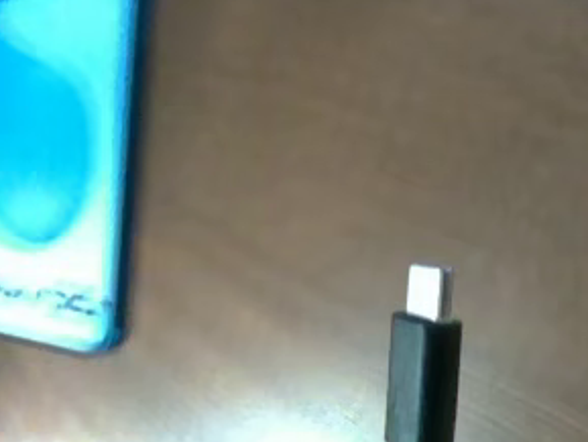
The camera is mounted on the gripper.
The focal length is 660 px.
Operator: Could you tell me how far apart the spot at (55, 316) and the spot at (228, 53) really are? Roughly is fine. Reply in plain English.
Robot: My estimate is 17 in.
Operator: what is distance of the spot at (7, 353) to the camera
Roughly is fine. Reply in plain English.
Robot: 34 in.
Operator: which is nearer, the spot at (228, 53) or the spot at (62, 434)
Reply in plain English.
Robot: I'd say the spot at (228, 53).
